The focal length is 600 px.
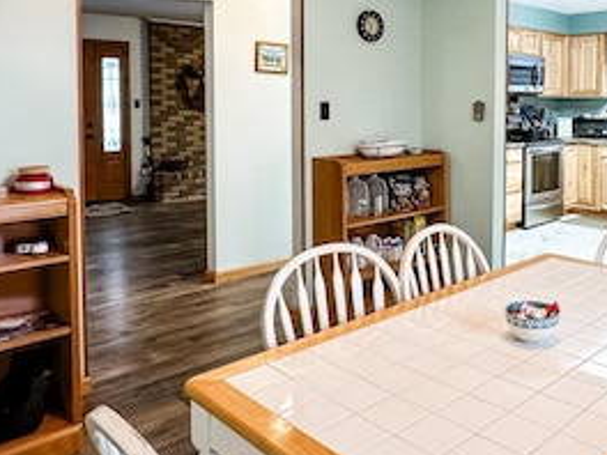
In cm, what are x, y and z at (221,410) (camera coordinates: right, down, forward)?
(-13, 34, 130)

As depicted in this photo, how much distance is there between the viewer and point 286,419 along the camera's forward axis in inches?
48.5

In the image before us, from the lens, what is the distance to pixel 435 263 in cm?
215

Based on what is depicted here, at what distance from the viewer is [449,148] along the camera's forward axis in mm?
3962

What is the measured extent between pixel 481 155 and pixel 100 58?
526 centimetres

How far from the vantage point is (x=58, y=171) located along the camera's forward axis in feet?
9.11

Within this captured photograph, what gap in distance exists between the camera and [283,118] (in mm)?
4901

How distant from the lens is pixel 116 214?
281 inches

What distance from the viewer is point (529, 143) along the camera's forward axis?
5482 millimetres

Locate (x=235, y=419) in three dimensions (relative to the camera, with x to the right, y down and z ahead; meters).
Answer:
(-0.10, 0.34, 1.25)

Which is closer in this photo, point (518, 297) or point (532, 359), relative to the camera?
point (532, 359)

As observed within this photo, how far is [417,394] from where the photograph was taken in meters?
1.28

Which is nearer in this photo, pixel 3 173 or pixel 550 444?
pixel 550 444

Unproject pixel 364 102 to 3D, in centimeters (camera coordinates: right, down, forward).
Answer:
(41, -82, 382)

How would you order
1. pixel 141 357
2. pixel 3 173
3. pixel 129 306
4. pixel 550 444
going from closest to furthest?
pixel 550 444 → pixel 3 173 → pixel 141 357 → pixel 129 306

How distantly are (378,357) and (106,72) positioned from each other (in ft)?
22.5

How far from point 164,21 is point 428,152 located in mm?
4824

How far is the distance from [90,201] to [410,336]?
22.5 feet

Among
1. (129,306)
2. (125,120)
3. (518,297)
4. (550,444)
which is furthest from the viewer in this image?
(125,120)

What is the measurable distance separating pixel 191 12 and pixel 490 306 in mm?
5869

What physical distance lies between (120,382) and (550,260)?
206 cm

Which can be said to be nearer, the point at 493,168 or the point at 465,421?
the point at 465,421

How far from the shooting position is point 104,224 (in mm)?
6700
